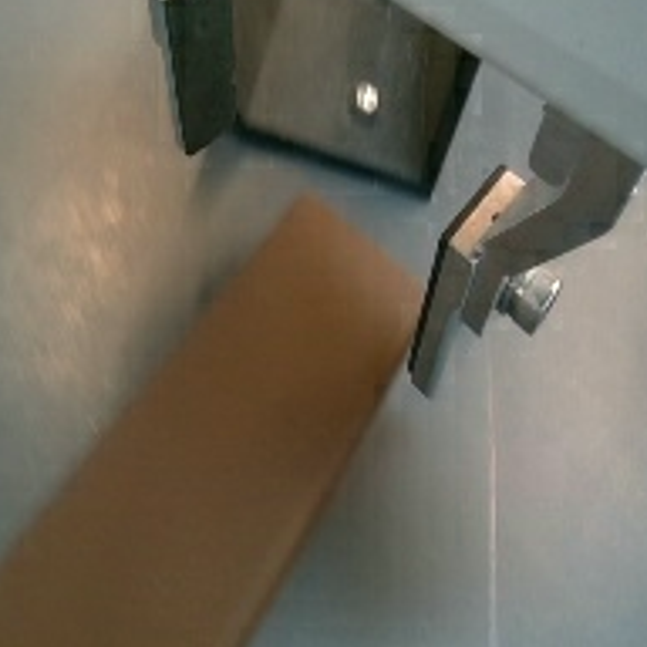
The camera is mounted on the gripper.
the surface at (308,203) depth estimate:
16 cm
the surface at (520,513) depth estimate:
16 cm
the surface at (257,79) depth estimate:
22 cm
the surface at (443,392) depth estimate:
17 cm
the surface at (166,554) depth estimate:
11 cm
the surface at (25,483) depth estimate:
13 cm
